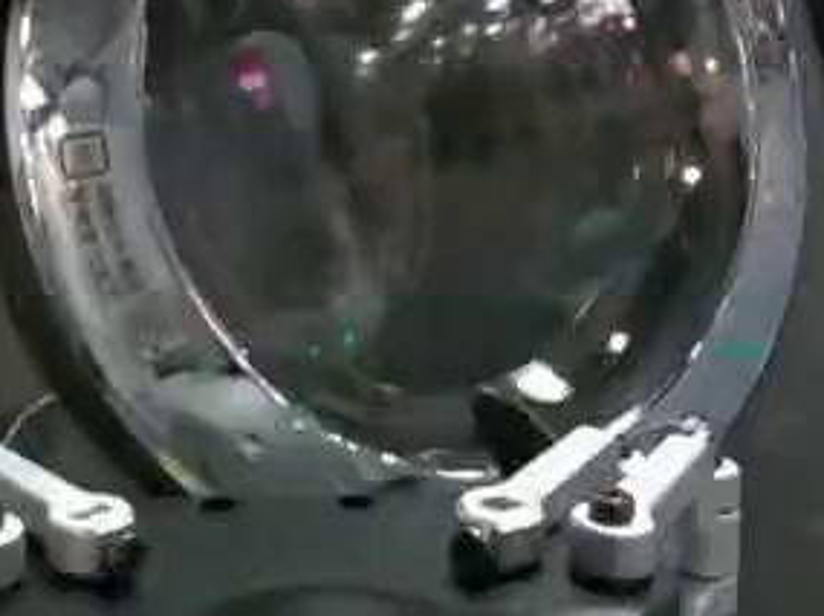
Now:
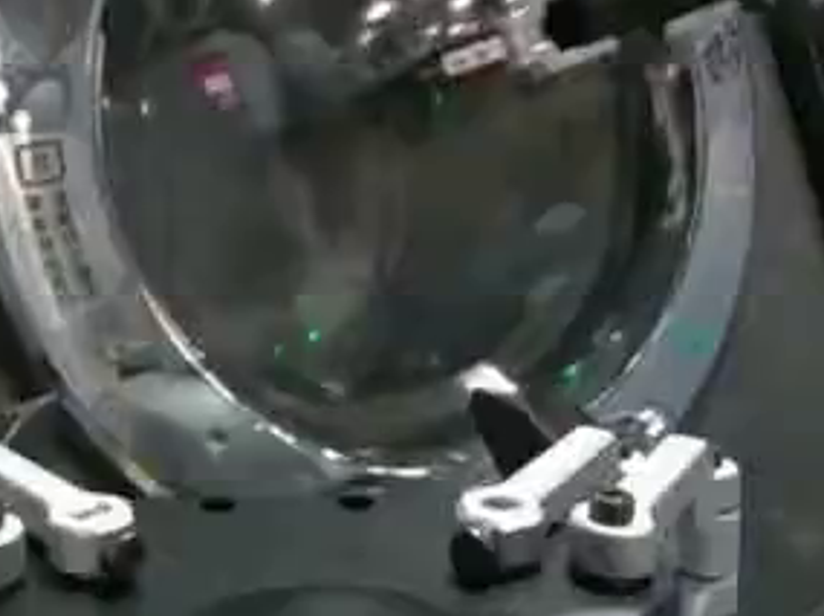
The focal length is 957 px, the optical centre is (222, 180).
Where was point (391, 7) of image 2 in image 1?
[428, 5]
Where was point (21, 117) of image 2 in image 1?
[59, 116]
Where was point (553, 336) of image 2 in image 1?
[595, 341]
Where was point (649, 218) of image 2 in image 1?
[693, 224]
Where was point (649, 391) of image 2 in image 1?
[695, 399]
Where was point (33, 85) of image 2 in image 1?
[72, 82]
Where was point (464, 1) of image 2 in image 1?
[501, 0]
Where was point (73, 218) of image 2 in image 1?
[117, 211]
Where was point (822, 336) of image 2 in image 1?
out of view
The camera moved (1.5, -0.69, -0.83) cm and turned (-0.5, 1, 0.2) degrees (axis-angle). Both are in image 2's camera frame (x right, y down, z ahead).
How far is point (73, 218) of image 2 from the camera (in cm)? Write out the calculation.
Same point in image 1: (117, 211)
Lens distortion: small
Corrected for the turn = (117, 211) rotated by (0.5, -1, -0.2) degrees = (100, 203)
Shift in x = 100 - 73 = 27 px
Pixels from centre = 100 - 222 = -122 px
Depth = (focal length * move right - pixels from centre * move ahead) / shift = (957 * 1.5 - (-122) * (-0.83)) / 27 = (1435.5 - 101.26) / 27 = 1334.24 / 27 = 49.4 cm
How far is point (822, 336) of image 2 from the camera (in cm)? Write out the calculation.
Same point in image 1: out of view, so can't triangulate
Depth: about 69.9 cm
